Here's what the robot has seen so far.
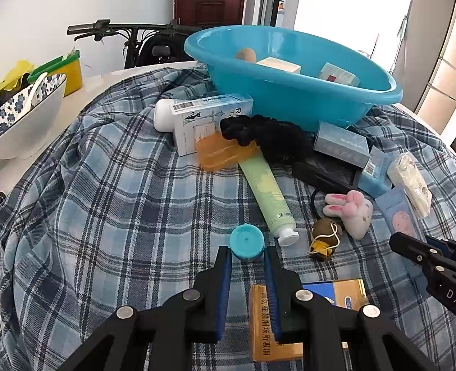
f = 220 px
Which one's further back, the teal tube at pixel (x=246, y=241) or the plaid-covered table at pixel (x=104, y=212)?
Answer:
plaid-covered table
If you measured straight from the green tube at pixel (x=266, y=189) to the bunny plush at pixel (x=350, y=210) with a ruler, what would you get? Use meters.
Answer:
0.078
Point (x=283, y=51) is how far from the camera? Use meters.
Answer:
0.402
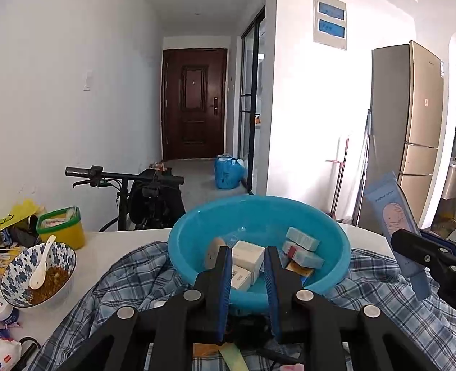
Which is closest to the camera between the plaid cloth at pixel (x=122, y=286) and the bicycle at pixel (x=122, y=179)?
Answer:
plaid cloth
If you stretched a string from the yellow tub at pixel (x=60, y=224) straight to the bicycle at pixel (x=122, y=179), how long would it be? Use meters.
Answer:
0.369
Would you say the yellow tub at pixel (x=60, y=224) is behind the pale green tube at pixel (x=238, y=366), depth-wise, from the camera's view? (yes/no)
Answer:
yes
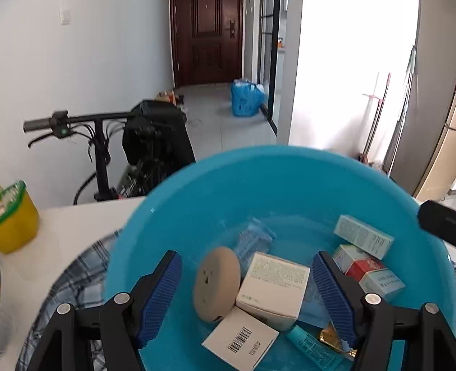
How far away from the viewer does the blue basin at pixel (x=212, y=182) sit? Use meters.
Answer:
0.270
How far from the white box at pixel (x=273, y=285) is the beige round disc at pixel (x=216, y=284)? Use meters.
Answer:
0.052
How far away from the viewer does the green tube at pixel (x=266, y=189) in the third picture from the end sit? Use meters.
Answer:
0.194
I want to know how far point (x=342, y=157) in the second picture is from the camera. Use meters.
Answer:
1.716
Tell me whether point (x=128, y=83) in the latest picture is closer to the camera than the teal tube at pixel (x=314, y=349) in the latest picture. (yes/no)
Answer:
no
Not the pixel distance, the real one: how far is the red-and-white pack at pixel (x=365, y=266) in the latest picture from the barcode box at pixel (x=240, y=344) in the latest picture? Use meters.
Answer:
0.156
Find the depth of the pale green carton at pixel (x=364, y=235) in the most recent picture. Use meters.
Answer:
0.229
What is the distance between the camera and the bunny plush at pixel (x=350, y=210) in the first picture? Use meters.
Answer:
0.173
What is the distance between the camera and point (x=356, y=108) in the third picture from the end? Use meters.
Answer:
0.227
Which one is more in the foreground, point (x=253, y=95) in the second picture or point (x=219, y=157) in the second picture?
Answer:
point (x=253, y=95) in the second picture
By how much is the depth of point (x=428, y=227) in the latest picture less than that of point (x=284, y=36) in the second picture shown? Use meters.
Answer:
1.247
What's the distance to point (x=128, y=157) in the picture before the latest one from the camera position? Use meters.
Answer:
2.099
